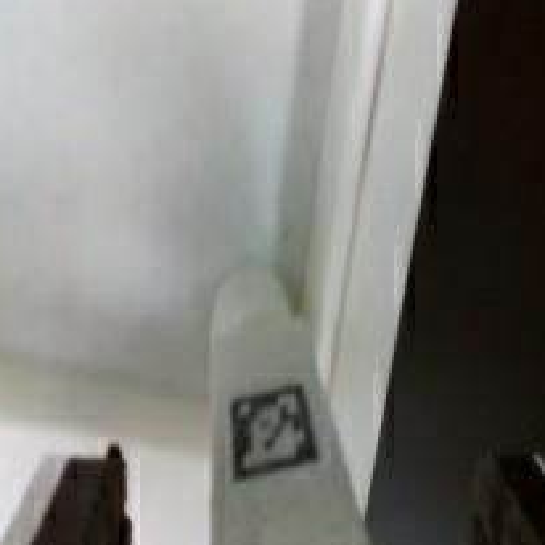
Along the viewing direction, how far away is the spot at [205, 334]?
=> The camera is 16.4 cm from the spot at [205, 334].
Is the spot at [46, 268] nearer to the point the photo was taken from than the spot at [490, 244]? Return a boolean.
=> True
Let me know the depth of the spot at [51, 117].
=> Depth: 14.2 cm.
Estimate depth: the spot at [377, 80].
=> The spot at [377, 80] sits about 13.0 cm away.
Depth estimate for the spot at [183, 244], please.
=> That's 15.7 cm.
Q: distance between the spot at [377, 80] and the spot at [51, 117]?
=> 10.8 cm or so.
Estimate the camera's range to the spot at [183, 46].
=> The depth is 14.5 cm.
